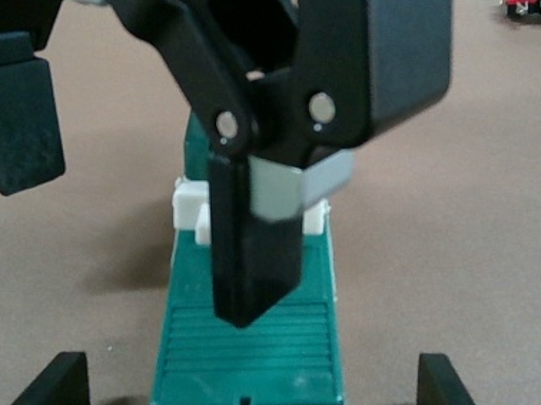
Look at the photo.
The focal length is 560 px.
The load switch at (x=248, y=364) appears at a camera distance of 4.8 inches.
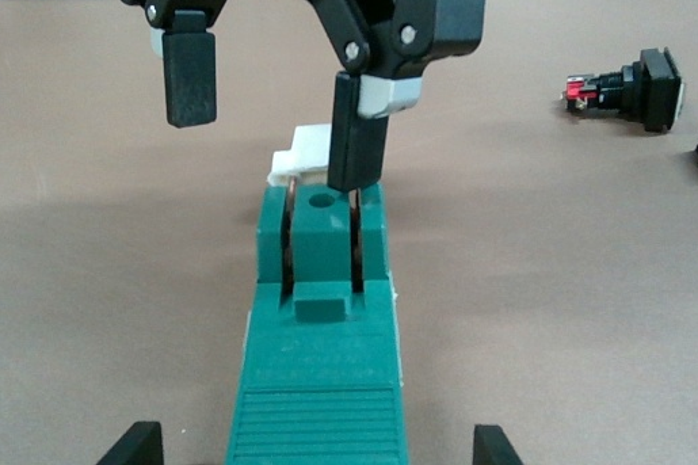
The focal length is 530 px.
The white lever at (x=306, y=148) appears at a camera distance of 7.6 inches.
